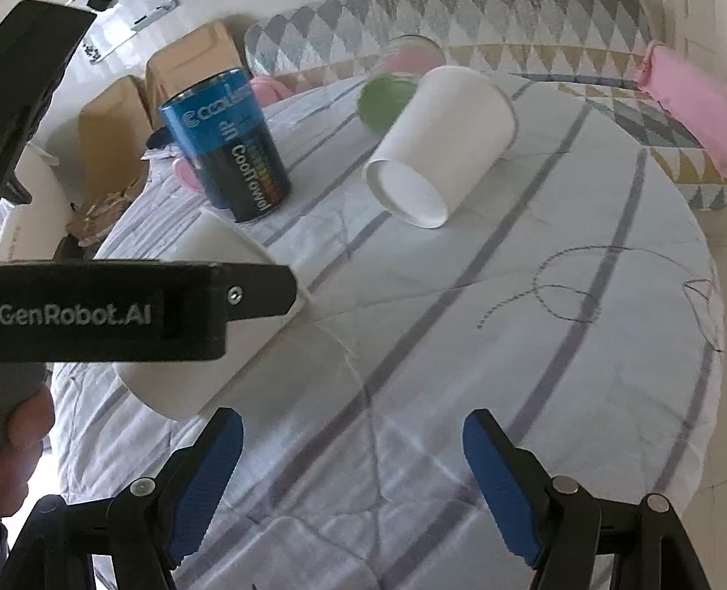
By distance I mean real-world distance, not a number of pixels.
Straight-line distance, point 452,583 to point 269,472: 3in.
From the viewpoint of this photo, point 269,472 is 5in away.
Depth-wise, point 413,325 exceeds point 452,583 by 3in.
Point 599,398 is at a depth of 5in.
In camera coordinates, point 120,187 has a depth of 61in.
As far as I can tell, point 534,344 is 5in from the camera.
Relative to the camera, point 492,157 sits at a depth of 7in.
